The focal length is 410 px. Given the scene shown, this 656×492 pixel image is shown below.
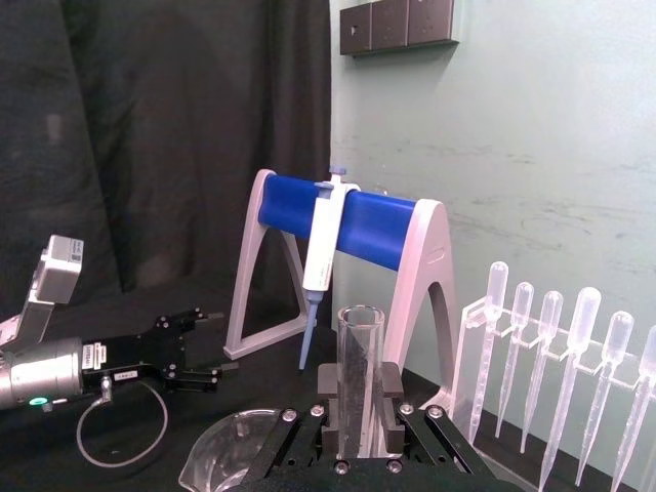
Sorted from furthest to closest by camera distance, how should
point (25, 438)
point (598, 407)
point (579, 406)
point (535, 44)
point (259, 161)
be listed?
point (259, 161) → point (579, 406) → point (535, 44) → point (25, 438) → point (598, 407)

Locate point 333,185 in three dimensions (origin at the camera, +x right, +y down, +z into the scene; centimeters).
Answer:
(0.7, -6.6, 43.1)

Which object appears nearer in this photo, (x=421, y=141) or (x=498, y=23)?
(x=498, y=23)

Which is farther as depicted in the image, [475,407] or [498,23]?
[498,23]

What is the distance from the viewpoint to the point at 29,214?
2.191ft

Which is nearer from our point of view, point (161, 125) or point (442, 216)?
point (442, 216)

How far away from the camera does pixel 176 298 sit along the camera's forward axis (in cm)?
79.9

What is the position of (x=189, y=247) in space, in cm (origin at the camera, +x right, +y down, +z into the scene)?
(-30.4, 0.2, 88.8)

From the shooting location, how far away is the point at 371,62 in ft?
2.779

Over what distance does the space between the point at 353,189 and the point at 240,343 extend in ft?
1.043

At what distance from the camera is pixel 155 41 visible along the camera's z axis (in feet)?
2.373

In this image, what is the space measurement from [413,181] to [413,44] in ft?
0.857

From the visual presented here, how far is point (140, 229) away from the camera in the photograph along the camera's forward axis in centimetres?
80.8

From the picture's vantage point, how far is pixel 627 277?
61.3 cm

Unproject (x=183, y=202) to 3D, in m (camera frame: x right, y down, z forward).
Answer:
(-0.301, -0.093, 0.847)

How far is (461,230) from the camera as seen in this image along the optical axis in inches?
31.27

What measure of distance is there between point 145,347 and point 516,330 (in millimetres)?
365

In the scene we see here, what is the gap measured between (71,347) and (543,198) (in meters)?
0.696

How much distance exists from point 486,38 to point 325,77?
1.135ft

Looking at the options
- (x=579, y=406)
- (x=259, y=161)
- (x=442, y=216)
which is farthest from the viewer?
(x=259, y=161)

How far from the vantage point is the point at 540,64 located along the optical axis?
62.8 cm

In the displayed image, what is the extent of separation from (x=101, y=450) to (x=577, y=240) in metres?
0.725

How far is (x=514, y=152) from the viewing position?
0.689 meters
